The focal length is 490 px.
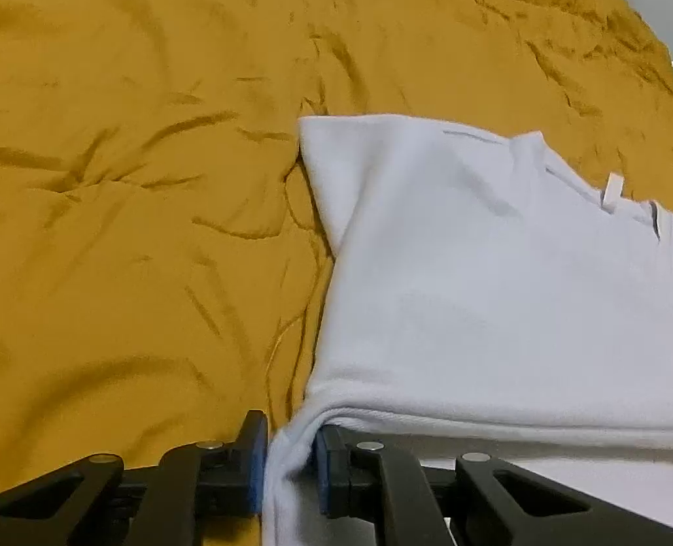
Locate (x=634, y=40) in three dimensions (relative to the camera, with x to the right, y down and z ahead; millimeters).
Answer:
(907, -711, 1148)

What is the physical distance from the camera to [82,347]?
0.142m

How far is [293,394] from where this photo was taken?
16.8 cm

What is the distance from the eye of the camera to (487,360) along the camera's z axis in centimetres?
18.2

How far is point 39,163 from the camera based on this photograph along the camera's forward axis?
199 millimetres

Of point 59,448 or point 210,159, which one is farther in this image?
point 210,159

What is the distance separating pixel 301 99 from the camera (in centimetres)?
30.4

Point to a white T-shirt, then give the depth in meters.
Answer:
[518, 280], 0.233 meters

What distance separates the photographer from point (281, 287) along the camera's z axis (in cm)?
20.0

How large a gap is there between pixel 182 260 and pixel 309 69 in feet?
0.703

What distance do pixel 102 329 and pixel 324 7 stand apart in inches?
16.76

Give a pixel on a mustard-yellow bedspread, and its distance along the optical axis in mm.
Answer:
[28,169], 193 mm

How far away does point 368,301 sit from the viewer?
186mm

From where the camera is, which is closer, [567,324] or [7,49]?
[567,324]

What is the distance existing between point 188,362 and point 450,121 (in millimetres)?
284

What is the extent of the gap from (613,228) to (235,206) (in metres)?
0.297

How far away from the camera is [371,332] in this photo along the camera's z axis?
0.176 m

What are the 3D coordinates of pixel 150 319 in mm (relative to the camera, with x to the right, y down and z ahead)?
(-65, 16, 162)

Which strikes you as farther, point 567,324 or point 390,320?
point 567,324
